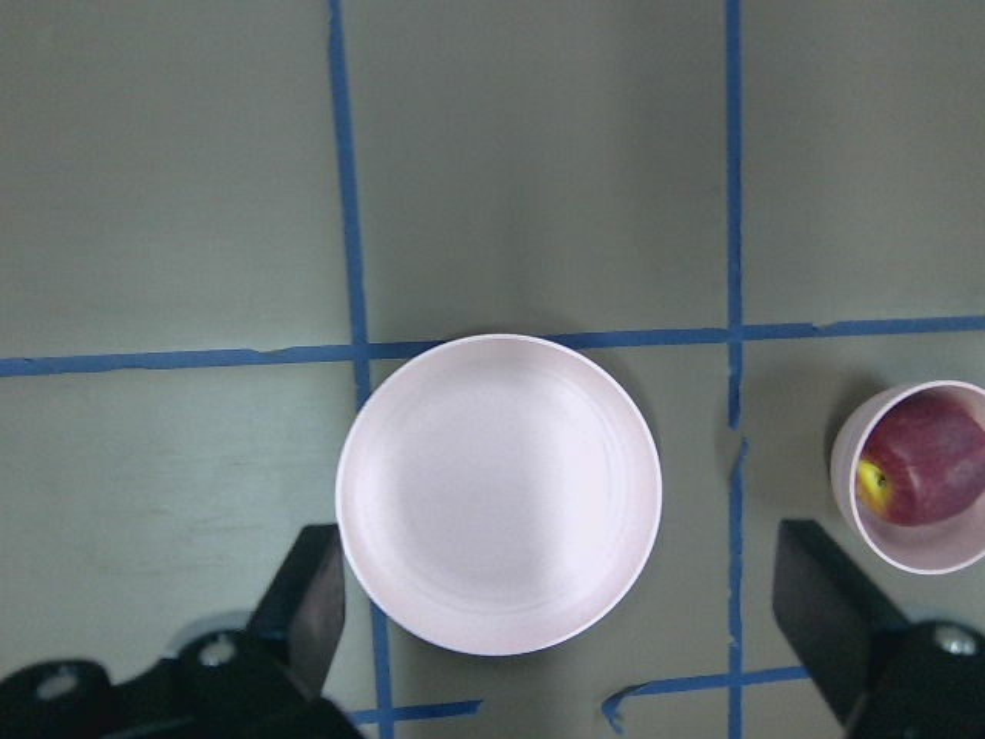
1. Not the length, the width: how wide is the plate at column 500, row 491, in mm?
194 mm.
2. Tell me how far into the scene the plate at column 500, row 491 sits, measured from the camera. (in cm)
45.3 cm.
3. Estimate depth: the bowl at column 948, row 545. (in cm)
46.4 cm.
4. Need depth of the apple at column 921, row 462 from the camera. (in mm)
437 mm.
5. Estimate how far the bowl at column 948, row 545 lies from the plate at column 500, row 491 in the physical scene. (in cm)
29.2 cm.
